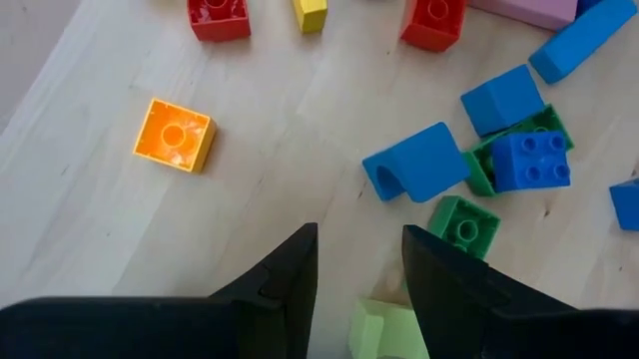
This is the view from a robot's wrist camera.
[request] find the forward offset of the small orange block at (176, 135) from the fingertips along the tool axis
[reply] The small orange block at (176, 135) is 7.5 cm ahead.
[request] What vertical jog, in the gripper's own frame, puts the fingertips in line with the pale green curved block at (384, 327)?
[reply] 9.3 cm down.
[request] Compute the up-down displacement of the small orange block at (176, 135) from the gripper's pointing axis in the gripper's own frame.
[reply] Approximately 2.0 cm up.
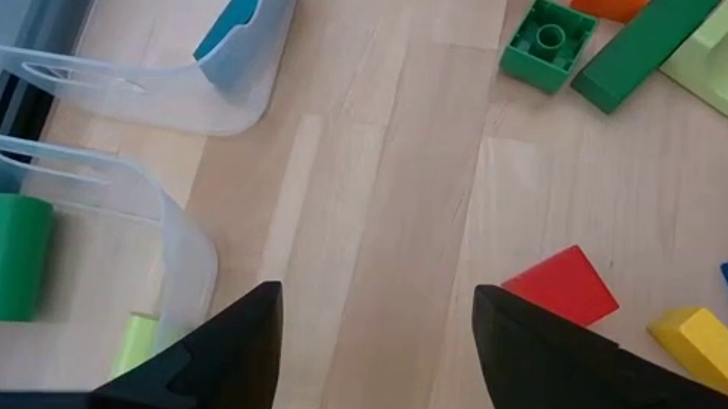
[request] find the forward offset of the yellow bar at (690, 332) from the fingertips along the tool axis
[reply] The yellow bar at (690, 332) is 7.2 cm ahead.
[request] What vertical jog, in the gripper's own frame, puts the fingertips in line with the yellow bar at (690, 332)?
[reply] 5.3 cm down.
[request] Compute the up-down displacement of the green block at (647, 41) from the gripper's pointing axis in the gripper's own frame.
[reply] Approximately 5.8 cm up.
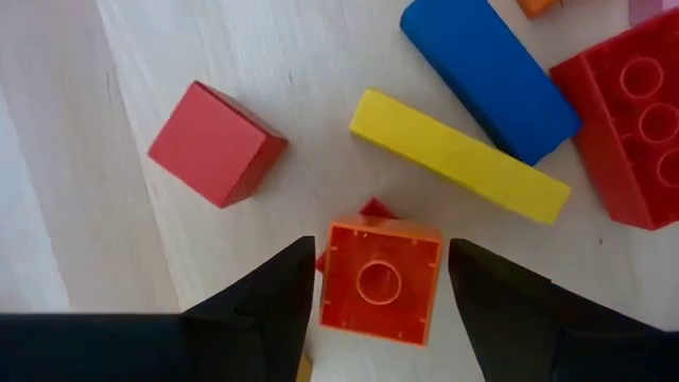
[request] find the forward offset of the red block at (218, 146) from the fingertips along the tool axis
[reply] The red block at (218, 146) is 1.2 cm ahead.
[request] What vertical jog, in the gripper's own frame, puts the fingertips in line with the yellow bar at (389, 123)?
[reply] 3.9 cm up.
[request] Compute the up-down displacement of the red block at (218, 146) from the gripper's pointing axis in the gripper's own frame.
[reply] Approximately 3.2 cm up.
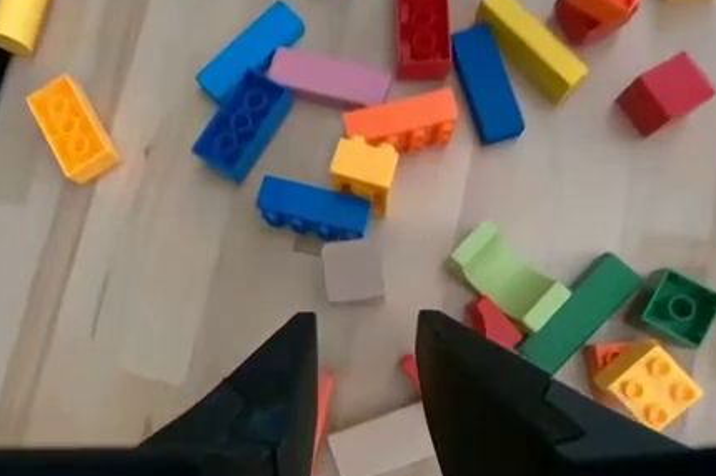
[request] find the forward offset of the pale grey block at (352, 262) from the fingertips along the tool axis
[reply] The pale grey block at (352, 262) is 20.7 cm ahead.
